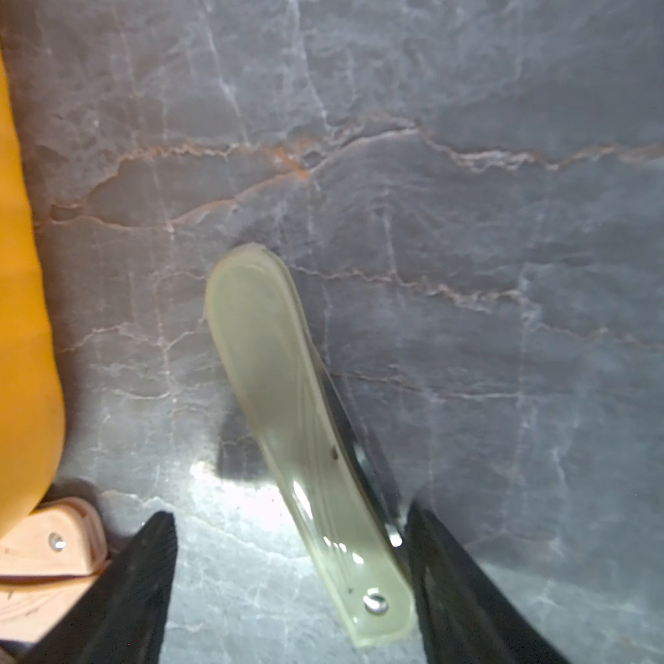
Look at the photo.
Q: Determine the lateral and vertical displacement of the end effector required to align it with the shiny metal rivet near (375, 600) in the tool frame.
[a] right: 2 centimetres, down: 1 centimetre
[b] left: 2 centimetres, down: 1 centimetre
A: a
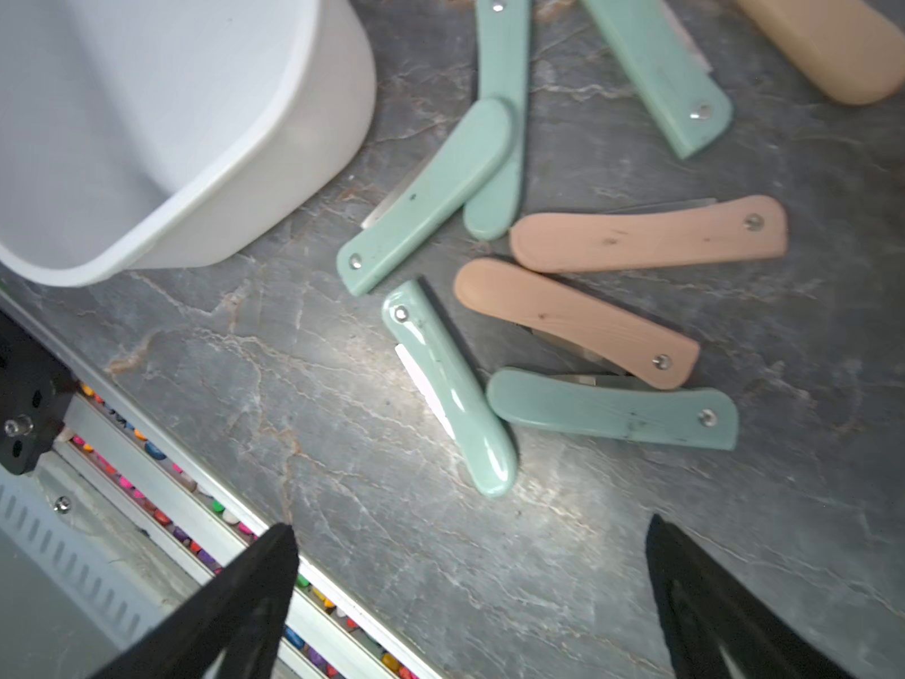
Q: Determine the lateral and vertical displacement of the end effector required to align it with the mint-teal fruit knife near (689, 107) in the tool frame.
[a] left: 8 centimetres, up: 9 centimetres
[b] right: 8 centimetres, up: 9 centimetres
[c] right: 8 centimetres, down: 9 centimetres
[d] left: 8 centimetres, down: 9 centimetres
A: b
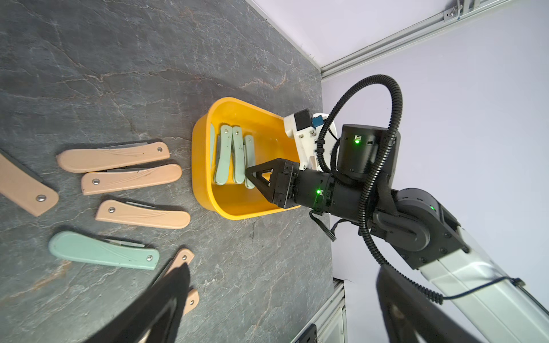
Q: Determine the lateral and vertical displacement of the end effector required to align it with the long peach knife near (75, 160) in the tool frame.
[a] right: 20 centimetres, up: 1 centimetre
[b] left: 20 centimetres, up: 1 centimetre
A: b
